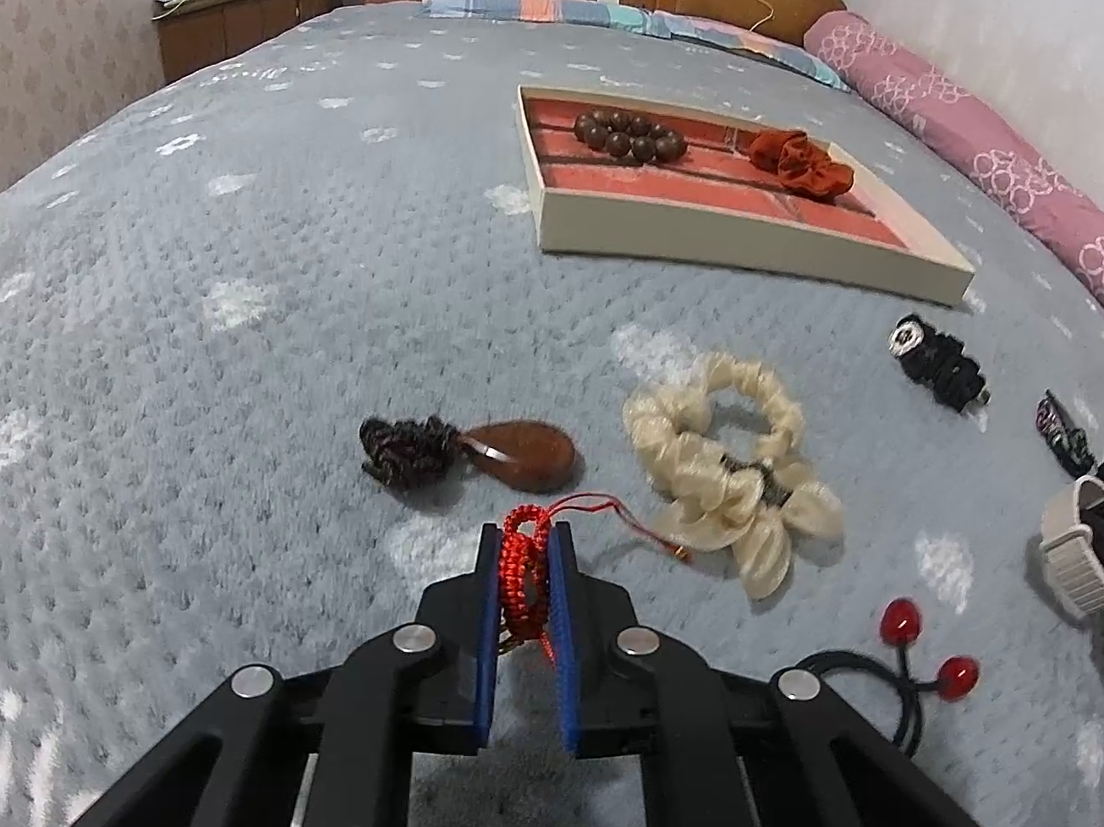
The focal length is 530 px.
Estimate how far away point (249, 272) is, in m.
0.226
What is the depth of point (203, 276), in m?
0.220
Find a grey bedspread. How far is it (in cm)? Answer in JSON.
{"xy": [108, 493], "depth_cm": 13.7}
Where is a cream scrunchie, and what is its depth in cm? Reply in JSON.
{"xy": [728, 501], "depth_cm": 14.0}
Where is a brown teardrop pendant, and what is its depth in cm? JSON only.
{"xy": [526, 455], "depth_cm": 16.4}
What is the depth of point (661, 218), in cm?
24.8
